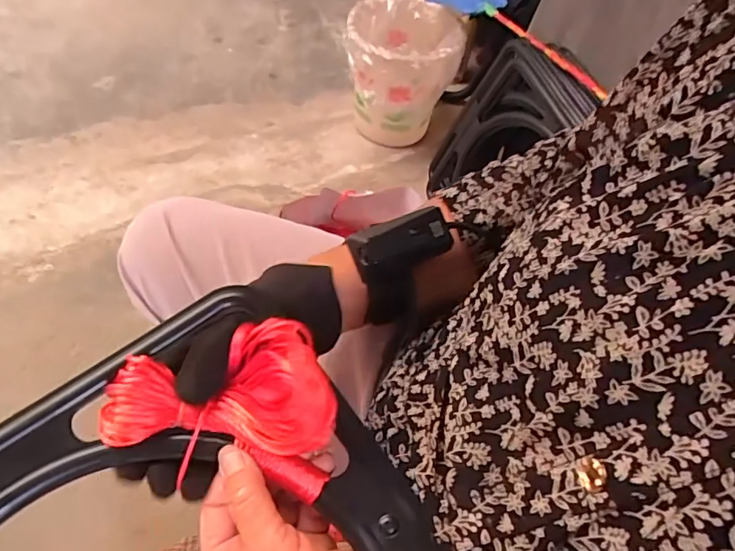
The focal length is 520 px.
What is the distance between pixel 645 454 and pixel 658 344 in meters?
0.039

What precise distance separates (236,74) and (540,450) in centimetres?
115.5

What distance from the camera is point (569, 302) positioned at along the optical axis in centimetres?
22.5

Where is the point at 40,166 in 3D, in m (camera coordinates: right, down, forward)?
(-0.664, -0.221, 1.039)

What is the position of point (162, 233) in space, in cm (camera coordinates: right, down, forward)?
(-19.8, -4.0, 49.6)

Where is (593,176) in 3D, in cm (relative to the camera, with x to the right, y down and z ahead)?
(10.5, -4.6, 25.4)

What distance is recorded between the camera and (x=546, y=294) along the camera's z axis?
0.236 m

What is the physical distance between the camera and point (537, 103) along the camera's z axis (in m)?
0.828

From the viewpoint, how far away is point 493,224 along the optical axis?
0.375m

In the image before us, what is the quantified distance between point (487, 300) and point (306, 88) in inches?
40.70

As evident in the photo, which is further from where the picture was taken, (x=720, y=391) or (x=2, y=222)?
(x=2, y=222)

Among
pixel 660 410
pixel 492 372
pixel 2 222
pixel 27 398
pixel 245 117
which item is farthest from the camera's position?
pixel 245 117

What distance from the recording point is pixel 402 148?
3.628 feet

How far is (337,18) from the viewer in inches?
51.21

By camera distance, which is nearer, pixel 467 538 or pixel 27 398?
pixel 467 538

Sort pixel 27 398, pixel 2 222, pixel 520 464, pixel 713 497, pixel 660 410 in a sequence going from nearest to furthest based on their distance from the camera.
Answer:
pixel 713 497 → pixel 660 410 → pixel 520 464 → pixel 27 398 → pixel 2 222

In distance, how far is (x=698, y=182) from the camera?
203mm

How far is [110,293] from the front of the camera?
0.883 meters

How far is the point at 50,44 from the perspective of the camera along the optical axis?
1181mm

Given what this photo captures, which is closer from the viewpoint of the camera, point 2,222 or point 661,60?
point 661,60

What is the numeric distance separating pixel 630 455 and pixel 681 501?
21 mm

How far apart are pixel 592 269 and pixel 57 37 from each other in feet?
4.478

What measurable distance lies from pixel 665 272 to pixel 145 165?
1049mm
